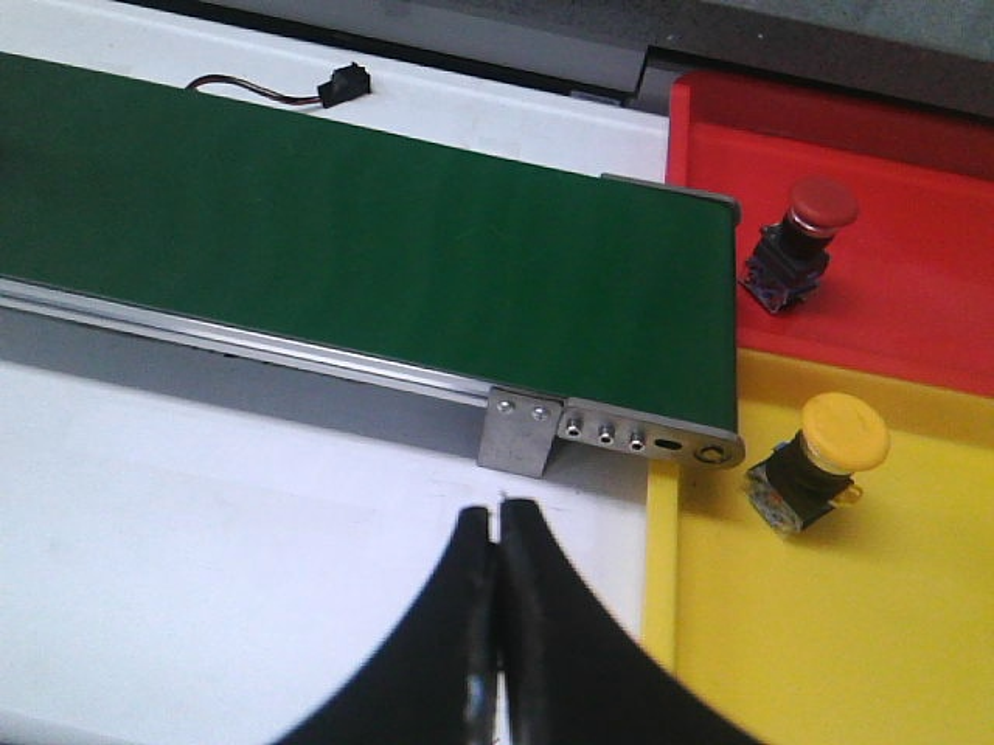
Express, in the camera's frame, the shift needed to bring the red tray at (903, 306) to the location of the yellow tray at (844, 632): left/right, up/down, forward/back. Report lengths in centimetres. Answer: Left: 9.4 centimeters, down: 15.7 centimeters and back: 12.6 centimeters
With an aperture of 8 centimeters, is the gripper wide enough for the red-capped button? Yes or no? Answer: Yes
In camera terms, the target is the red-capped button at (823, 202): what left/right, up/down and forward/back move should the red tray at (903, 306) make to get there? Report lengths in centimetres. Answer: Left: 7.7 centimeters, up: 5.2 centimeters and back: 6.5 centimeters
